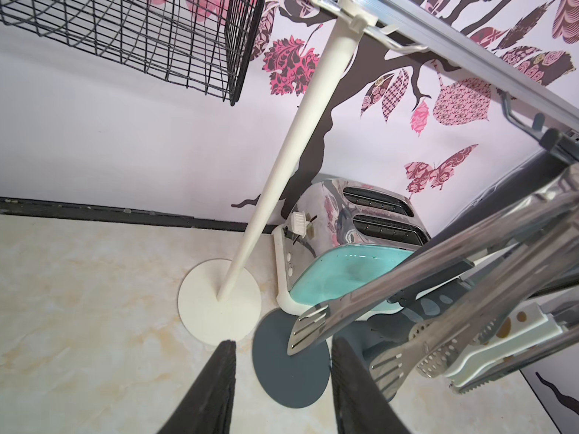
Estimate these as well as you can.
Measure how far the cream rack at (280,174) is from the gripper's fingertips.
Roughly 15.9 centimetres.
